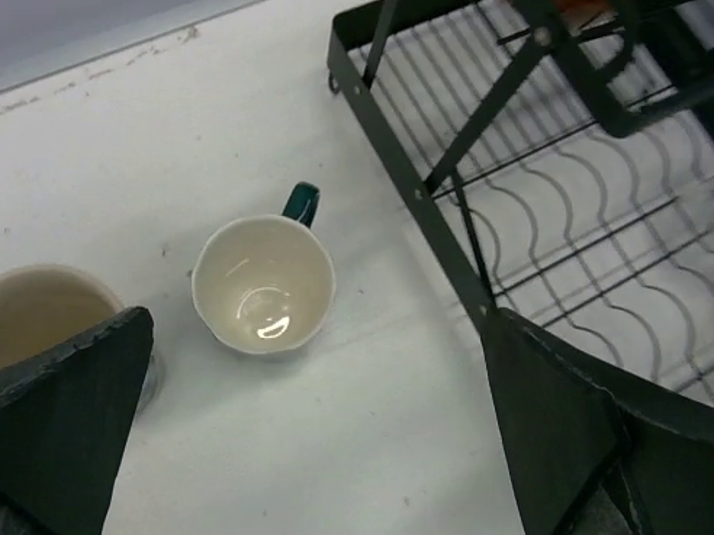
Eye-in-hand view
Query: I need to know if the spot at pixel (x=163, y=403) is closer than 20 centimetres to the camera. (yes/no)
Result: no
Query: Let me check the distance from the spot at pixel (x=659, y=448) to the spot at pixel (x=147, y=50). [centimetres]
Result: 50.0 centimetres
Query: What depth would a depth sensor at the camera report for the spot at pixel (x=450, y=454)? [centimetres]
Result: 41.9 centimetres
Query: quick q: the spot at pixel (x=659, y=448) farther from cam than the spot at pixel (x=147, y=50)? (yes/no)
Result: no
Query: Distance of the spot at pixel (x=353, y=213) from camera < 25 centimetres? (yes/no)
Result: no
